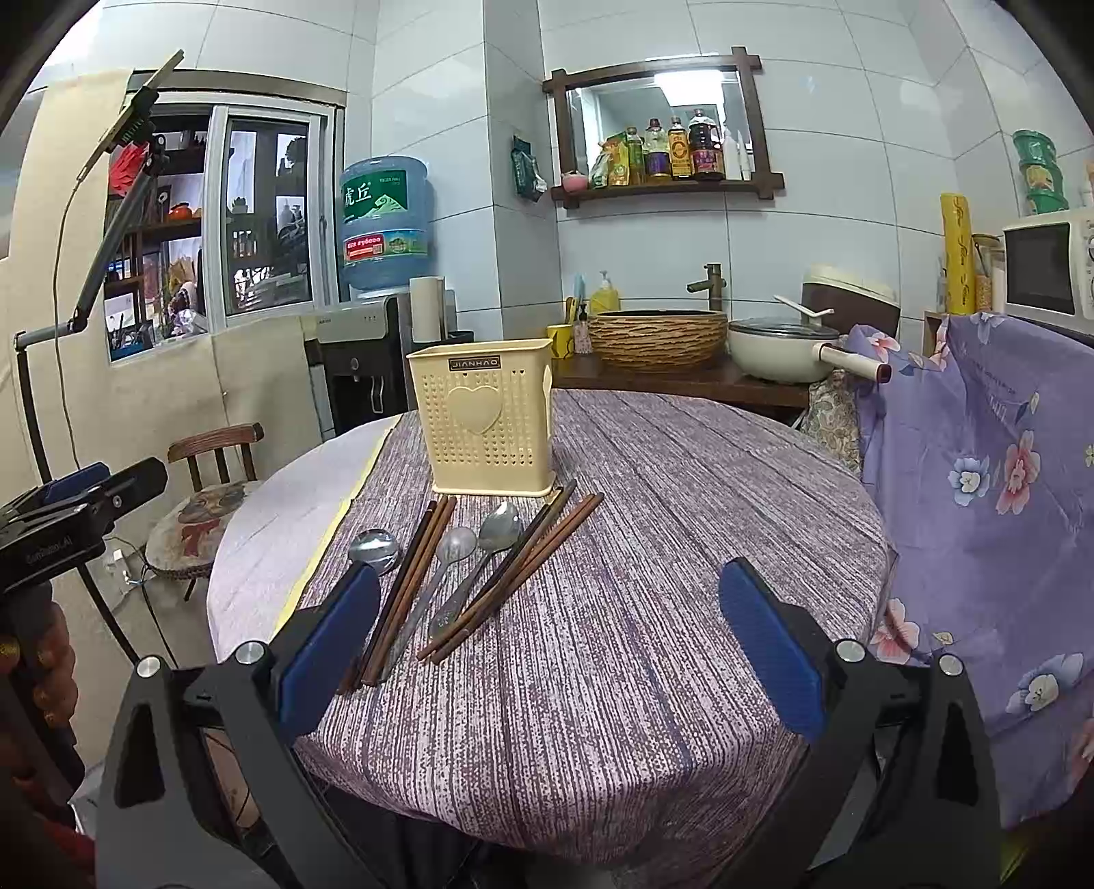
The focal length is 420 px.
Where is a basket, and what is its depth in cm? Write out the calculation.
Location: (484, 396)
Edges: (420, 421), (549, 417)
Apparent size = √((549 - 420)² + (421 - 417)²) = 129 px
Real size ≈ 13.5 cm
Depth = focal length · real size / apparent size = 420 · 13.5 / 129 = 44.0 cm
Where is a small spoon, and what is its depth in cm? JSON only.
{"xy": [503, 526], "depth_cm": 35.2}
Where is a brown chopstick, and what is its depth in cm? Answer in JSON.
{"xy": [374, 671], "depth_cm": 21.3}
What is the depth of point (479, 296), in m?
1.133
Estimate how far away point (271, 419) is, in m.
0.990
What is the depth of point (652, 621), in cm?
25.1
